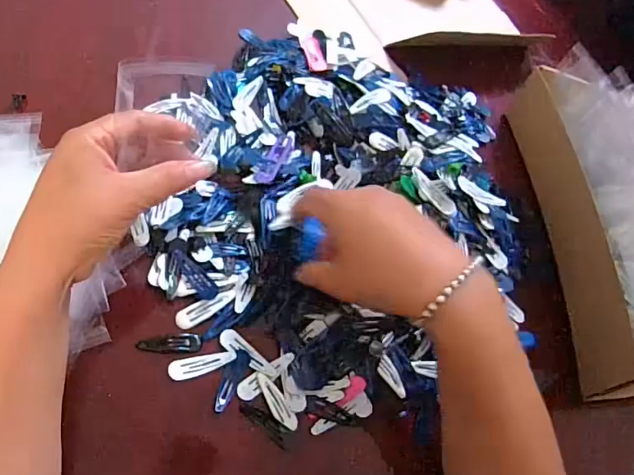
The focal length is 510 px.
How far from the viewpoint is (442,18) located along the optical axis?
605 mm

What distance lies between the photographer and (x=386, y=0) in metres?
0.602

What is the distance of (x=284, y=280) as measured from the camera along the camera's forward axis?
375mm

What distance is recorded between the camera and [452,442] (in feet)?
0.999

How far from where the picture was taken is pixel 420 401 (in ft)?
1.213

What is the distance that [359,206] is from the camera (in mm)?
315

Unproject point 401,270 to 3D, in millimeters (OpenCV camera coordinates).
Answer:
(51, 19, 301)

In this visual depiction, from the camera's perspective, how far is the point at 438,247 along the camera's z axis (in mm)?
308

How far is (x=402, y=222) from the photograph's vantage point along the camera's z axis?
31.0cm

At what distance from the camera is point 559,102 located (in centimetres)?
44.9
